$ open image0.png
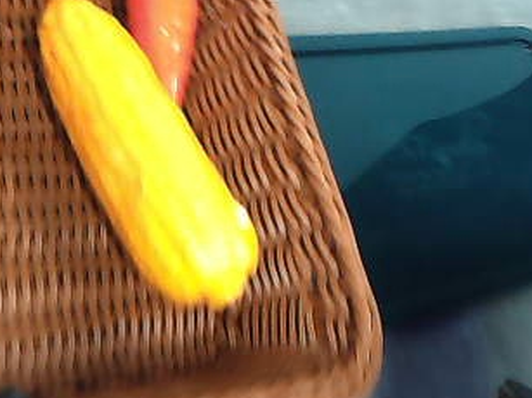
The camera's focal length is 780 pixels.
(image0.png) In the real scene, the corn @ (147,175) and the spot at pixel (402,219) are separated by 17 cm, point to point.
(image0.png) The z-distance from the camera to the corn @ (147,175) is 30 cm.
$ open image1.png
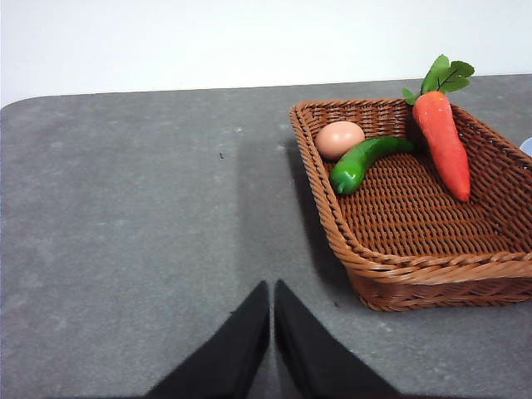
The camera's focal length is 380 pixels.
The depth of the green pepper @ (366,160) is 38 cm.
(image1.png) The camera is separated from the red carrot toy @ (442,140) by 38 cm.
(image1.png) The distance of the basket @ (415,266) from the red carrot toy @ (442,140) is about 22 cm.
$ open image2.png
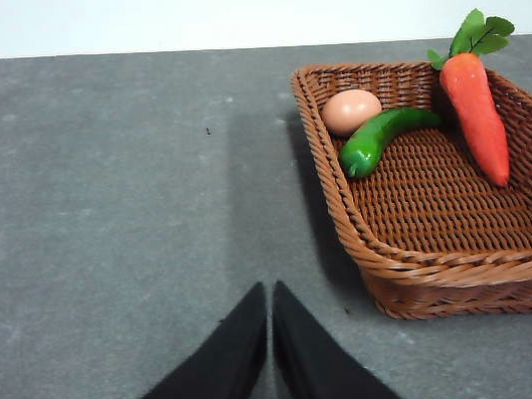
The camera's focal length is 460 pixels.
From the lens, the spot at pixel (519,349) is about 25 cm away.
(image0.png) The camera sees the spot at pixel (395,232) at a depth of 41 cm.
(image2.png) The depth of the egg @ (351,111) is 41 cm.
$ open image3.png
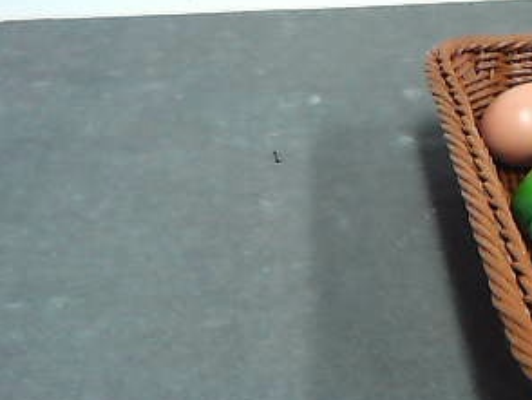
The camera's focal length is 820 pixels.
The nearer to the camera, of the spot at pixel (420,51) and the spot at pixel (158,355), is the spot at pixel (158,355).
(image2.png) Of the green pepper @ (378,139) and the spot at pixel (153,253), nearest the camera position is the spot at pixel (153,253).
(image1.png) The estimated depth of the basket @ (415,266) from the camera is 21 cm.
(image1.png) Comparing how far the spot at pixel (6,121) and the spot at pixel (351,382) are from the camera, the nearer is the spot at pixel (351,382).
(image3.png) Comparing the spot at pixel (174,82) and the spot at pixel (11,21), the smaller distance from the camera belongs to the spot at pixel (174,82).
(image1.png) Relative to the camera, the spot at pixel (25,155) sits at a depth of 47 cm.
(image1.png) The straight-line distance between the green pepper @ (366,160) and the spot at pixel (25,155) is 41 cm.
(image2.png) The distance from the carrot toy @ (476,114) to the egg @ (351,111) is 10 cm.
